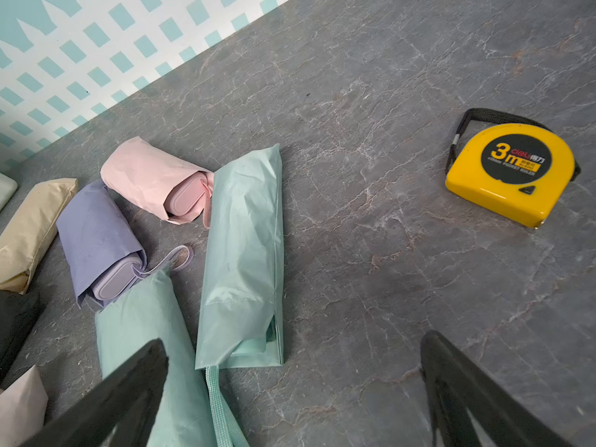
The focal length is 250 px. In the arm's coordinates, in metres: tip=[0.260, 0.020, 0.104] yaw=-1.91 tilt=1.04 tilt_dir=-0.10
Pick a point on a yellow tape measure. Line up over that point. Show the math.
Yellow tape measure: pixel (510, 174)
Where the gripper would land: (342, 366)
Gap right in the picture: about 0.123 m
Gap up in the picture: about 0.100 m
Picture right, in the arm's axes = (cos(yaw), sin(yaw)) = (cos(-1.91), sin(-1.91)) = (-0.333, -0.943)
Picture up, in the arm's axes = (-sin(yaw), cos(yaw)) = (0.943, -0.333)
Move = gap right * picture right + gap up * picture up = 0.123 * (-0.333, -0.943) + 0.100 * (0.943, -0.333) = (0.053, -0.149) m
Target = tip + move = (0.260, 0.020) + (0.053, -0.149) = (0.313, -0.129) m
Length of the move = sqrt(0.053^2 + (-0.149)^2) = 0.158 m
Lined up before the move (within 0.02 m)? 0.158 >= 0.02, so no
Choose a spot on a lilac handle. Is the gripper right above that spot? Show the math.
Lilac handle: pixel (117, 276)
Where the gripper would land: (342, 366)
Gap right in the picture: about -0.228 m
Gap up in the picture: about 0.078 m
Picture right, in the arm's axes = (cos(yaw), sin(yaw)) = (cos(-1.91), sin(-1.91)) = (-0.333, -0.943)
Picture up, in the arm's axes = (-sin(yaw), cos(yaw)) = (0.943, -0.333)
Move = gap right * picture right + gap up * picture up = -0.228 * (-0.333, -0.943) + 0.078 * (0.943, -0.333) = (0.149, 0.189) m
Target = tip + move = (0.260, 0.020) + (0.149, 0.189) = (0.409, 0.209) m
Length of the move = sqrt(0.149^2 + 0.189^2) = 0.241 m
Lined up (within 0.02 m)? 0.241 >= 0.02, so no
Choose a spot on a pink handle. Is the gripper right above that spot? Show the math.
Pink handle: pixel (185, 199)
Where the gripper would land: (342, 366)
Gap right in the picture: about -0.152 m
Gap up in the picture: about 0.148 m
Picture right, in the arm's axes = (cos(yaw), sin(yaw)) = (cos(-1.91), sin(-1.91)) = (-0.333, -0.943)
Picture up, in the arm's axes = (-sin(yaw), cos(yaw)) = (0.943, -0.333)
Move = gap right * picture right + gap up * picture up = -0.152 * (-0.333, -0.943) + 0.148 * (0.943, -0.333) = (0.190, 0.094) m
Target = tip + move = (0.260, 0.020) + (0.190, 0.094) = (0.450, 0.114) m
Length of the move = sqrt(0.190^2 + 0.094^2) = 0.212 m
Lined up (within 0.02 m)? 0.212 >= 0.02, so no
